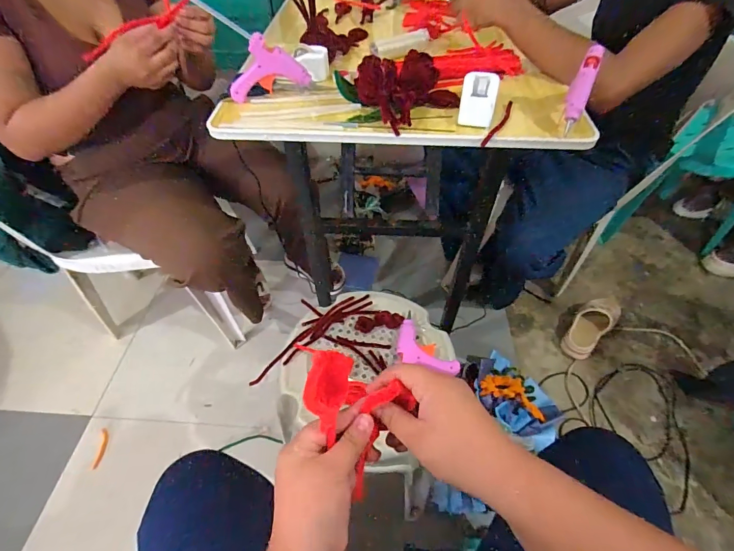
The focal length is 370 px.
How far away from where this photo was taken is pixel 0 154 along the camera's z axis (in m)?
0.749

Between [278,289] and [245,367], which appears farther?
[278,289]

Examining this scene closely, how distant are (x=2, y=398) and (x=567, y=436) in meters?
1.522

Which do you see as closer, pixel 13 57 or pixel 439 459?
pixel 439 459

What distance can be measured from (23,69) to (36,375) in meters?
0.978

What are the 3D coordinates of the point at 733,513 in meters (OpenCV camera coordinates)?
(0.903, 0.586, 0.913)

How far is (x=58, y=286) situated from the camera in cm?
124.6

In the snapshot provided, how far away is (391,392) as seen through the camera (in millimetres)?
312

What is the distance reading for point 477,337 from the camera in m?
1.140

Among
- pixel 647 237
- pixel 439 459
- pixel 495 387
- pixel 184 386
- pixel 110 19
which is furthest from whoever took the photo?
pixel 647 237

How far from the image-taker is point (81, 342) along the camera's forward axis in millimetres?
1213

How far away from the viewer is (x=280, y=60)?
22.53 inches

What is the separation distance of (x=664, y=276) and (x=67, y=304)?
207.3cm

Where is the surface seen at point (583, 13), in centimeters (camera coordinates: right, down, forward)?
(50.9, -61.5, 87.0)

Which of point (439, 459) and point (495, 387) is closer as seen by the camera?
point (439, 459)

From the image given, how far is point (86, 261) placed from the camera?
0.854m

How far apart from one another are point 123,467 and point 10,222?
0.628 m

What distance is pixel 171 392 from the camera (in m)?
1.039

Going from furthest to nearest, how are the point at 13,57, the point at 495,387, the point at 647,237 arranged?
the point at 647,237
the point at 495,387
the point at 13,57

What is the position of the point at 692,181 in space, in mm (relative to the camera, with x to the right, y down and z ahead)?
(1284, -371, 1463)

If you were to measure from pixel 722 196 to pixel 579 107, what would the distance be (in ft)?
4.277

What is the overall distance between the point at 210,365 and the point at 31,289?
27.82 inches

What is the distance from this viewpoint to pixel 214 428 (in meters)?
1.002
